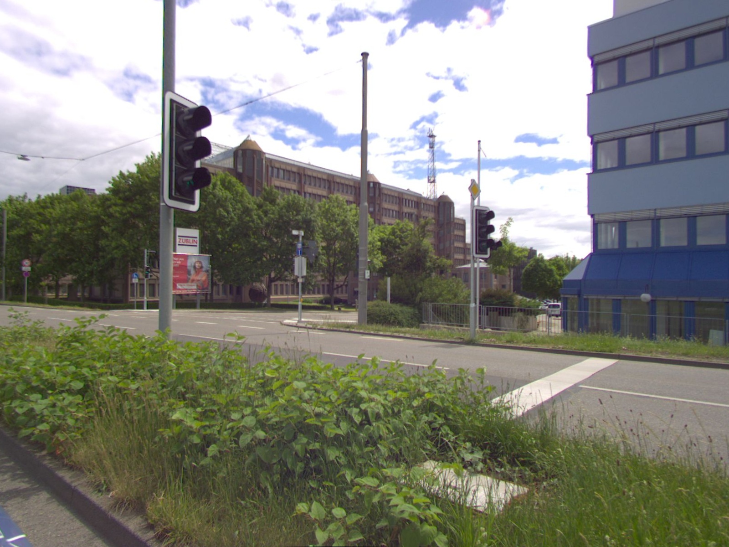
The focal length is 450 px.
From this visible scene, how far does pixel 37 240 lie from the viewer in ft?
144

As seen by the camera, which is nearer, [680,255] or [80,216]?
[680,255]

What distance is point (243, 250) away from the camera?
46.3m

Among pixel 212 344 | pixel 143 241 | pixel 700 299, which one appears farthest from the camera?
pixel 143 241

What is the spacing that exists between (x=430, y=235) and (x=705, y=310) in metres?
11.9

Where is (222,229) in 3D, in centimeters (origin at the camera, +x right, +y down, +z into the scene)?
(-1332, -398, 4173)

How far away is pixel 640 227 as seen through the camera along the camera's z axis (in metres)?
26.1

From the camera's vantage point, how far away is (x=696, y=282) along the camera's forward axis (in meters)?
18.4

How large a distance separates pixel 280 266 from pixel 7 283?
4071cm

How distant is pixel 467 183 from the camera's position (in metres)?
12.7

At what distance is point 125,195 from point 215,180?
365 inches

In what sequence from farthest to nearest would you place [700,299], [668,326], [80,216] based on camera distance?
[80,216], [668,326], [700,299]

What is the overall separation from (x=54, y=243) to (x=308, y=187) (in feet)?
143

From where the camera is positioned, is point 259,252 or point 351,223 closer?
point 259,252

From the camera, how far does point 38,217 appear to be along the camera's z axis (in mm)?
48302

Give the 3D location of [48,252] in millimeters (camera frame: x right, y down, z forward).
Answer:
(-31472, -2046, 43608)

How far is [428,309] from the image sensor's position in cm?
2268

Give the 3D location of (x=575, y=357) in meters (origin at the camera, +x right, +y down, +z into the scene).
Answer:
(4.27, 1.65, 9.49)

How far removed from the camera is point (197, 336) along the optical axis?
1320 cm

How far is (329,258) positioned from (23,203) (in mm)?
40238

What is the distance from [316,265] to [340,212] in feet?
26.9

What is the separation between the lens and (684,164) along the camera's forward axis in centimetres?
1962

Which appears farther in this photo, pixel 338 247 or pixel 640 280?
pixel 338 247
